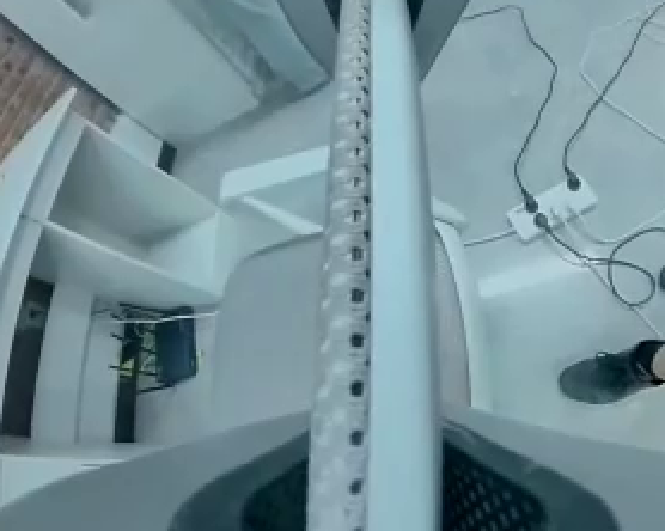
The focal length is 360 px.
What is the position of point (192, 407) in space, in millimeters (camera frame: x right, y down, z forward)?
(-475, 484, 1171)

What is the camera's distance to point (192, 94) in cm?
144.3

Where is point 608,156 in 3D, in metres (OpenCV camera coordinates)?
(0.706, -0.270, 0.741)

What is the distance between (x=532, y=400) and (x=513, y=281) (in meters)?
0.278

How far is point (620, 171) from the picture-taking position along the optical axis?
719 millimetres

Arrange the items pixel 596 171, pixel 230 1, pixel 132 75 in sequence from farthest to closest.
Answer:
pixel 132 75 → pixel 230 1 → pixel 596 171

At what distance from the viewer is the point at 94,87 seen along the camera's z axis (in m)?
1.357

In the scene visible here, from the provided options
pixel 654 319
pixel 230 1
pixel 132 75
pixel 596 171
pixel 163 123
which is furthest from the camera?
pixel 163 123

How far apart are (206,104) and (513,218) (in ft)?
4.508

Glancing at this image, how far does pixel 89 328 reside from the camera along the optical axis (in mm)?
1176

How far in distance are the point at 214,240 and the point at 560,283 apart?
106.5cm

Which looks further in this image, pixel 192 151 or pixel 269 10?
pixel 192 151

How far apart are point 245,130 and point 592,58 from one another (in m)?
1.364

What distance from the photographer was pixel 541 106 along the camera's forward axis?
2.858ft

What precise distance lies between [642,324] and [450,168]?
63.0cm

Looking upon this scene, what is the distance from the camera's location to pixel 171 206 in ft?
3.955

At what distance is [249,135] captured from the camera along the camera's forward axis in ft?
4.863

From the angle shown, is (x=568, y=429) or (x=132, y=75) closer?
(x=568, y=429)

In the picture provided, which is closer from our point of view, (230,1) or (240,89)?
(230,1)

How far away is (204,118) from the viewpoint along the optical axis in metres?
1.577

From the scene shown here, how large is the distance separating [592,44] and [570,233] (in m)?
0.676

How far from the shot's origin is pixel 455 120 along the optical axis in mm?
997

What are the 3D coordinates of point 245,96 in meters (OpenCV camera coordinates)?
(-0.396, -0.734, 1.474)
